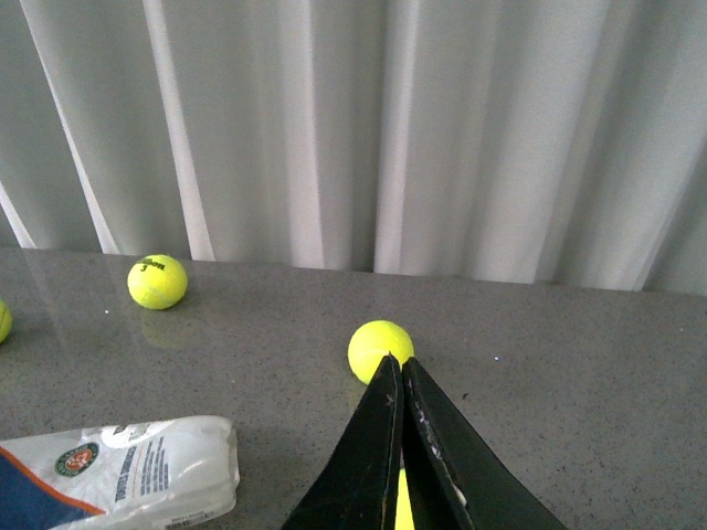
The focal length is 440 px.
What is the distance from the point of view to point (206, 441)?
329 millimetres

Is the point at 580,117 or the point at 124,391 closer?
the point at 124,391

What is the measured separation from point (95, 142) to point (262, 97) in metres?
0.226

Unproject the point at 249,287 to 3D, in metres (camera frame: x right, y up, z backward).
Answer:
(-0.144, -0.024, -0.606)

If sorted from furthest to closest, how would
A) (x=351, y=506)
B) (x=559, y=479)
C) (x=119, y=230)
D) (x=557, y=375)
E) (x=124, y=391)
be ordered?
(x=119, y=230) > (x=557, y=375) > (x=124, y=391) > (x=559, y=479) > (x=351, y=506)

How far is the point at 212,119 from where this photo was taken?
0.547 meters

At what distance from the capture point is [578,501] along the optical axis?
351 millimetres

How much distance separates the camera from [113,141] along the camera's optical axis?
22.57 inches

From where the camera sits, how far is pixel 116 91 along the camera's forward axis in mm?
545

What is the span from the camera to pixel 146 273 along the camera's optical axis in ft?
1.708

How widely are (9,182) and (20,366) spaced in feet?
0.949

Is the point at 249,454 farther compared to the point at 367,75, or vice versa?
the point at 367,75

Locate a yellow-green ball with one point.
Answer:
[378, 349]

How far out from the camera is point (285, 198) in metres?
0.616

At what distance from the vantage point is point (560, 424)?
0.419 metres

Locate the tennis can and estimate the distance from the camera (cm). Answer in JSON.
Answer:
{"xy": [116, 469], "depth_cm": 29.5}

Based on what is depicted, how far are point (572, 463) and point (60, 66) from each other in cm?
67.9

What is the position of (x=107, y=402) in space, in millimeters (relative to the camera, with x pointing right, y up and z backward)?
(-241, -129, -427)

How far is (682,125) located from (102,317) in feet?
2.375
